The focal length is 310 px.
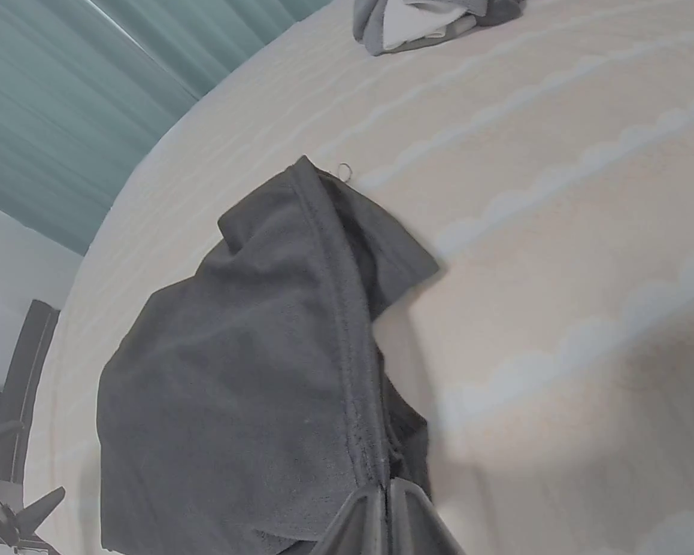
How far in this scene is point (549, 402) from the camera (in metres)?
0.088

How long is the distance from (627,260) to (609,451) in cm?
7.4

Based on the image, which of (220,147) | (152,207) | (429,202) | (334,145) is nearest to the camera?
(429,202)

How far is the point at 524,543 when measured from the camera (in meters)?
0.068

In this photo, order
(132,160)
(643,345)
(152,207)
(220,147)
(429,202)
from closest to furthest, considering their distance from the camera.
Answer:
1. (643,345)
2. (429,202)
3. (220,147)
4. (152,207)
5. (132,160)

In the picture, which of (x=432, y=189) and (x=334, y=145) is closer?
(x=432, y=189)

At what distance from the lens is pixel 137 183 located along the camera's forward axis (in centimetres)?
97.1

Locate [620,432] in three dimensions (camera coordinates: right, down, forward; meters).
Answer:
(0.089, 0.048, 0.070)

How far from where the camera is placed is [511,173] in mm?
147

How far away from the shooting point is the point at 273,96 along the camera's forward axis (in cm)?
46.7

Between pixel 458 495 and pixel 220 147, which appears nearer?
pixel 458 495

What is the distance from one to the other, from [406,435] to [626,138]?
0.596 ft

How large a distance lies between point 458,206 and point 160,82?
1807mm

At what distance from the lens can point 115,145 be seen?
1.537m

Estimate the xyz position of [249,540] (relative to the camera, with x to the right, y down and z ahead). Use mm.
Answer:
(-49, 119, 110)

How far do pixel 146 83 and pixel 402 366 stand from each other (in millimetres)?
1881

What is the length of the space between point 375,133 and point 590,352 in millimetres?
210

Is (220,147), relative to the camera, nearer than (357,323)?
No

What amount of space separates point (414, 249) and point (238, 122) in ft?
1.575

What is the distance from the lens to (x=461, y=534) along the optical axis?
3.16 inches

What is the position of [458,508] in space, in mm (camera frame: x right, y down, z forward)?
(38, 80, 86)

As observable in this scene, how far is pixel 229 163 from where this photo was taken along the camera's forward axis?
39.6 cm

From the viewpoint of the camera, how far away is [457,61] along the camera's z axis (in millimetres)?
233
